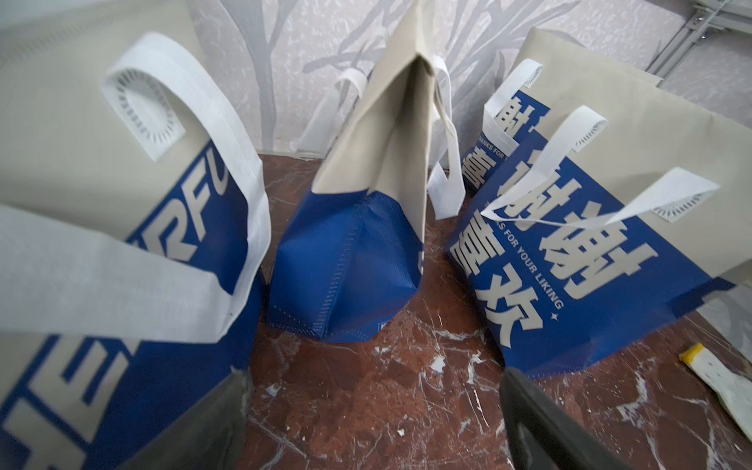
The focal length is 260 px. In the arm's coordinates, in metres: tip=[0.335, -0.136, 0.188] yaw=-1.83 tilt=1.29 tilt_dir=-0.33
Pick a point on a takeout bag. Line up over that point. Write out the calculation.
Takeout bag: at (134, 206)
Where the gripper would land: (319, 465)
Error right in the image ≈ -0.095 m
Error up in the image ≈ 0.042 m
Image right, in the arm's axes = (cos(yaw), sin(yaw)) = (cos(-1.83), sin(-1.83)) = (-0.256, -0.967)
Image up, in the arm's axes = (-sin(yaw), cos(yaw)) = (0.967, -0.256)
Move = error right × image right + error up × image up = -0.095 × (-0.256, -0.967) + 0.042 × (0.967, -0.256) = (0.065, 0.081) m
Target = tip + move = (0.335, -0.136) + (0.065, 0.081) = (0.400, -0.055) m
Distance to move = √(0.065² + 0.081²) = 0.104 m
Lined up already (within 0.02 m)? 0.104 ≥ 0.02, so no
